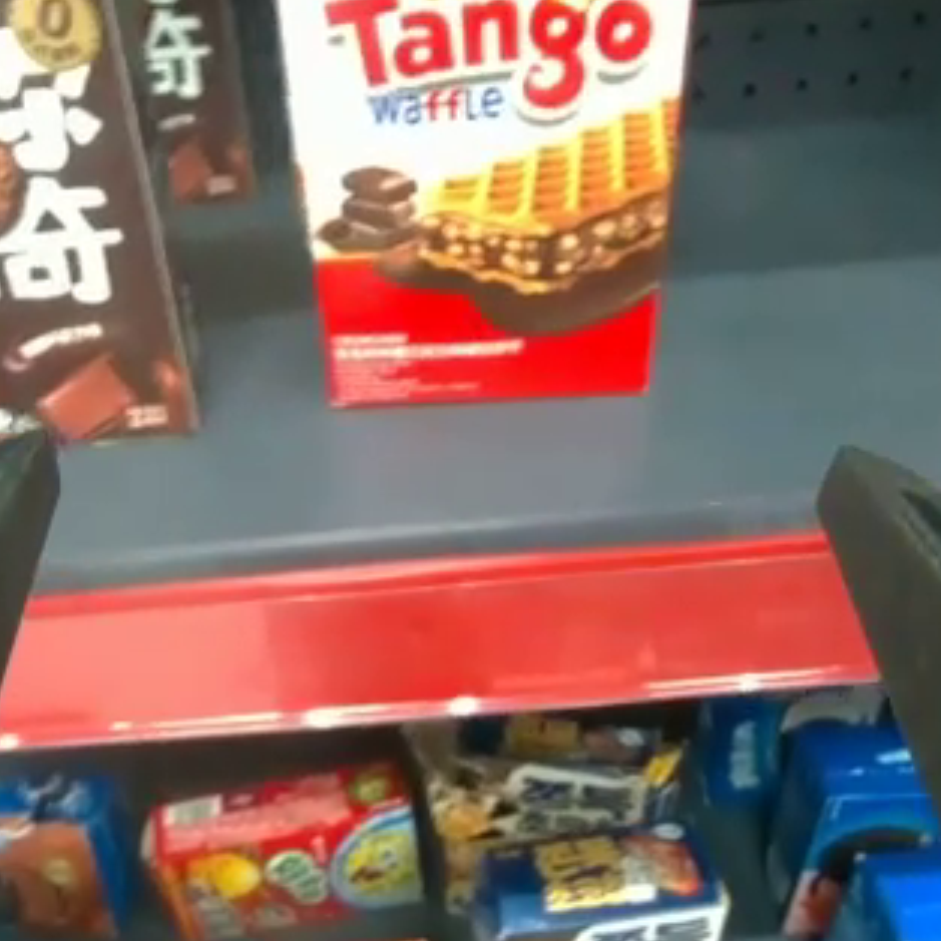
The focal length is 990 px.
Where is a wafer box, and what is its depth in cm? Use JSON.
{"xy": [485, 85], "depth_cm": 24.1}
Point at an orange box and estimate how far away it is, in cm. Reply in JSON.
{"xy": [284, 852], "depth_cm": 56.8}
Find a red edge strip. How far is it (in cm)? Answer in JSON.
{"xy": [383, 641], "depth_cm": 25.8}
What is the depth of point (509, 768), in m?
0.519
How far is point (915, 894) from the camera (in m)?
0.462
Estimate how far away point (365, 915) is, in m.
0.602
